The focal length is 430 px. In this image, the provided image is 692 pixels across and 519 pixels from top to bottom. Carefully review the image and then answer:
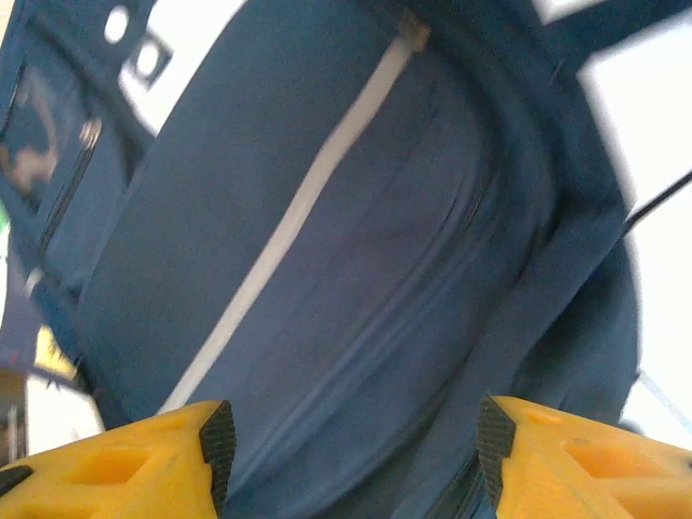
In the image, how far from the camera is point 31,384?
16.13 inches

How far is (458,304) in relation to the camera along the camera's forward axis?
0.189 m

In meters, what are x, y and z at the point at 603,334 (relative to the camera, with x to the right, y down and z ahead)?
(0.101, 0.028, 0.166)

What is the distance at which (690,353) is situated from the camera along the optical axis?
0.515 ft

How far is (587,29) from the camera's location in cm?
16.7

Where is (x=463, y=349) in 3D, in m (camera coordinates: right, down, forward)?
(0.052, 0.038, 0.190)

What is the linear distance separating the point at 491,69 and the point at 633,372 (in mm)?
137

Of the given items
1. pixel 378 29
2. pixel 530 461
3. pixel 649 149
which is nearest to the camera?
pixel 530 461

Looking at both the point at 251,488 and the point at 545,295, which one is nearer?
the point at 545,295

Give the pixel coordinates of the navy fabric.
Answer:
(357,270)

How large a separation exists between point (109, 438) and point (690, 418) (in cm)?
19.1

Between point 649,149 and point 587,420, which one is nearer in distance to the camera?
point 587,420

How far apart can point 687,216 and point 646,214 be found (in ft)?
0.041

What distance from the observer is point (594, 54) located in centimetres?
16.8

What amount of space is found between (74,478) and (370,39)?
8.02 inches

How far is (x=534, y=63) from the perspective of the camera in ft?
0.575

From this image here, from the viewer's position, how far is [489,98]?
184 millimetres

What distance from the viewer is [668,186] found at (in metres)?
0.158
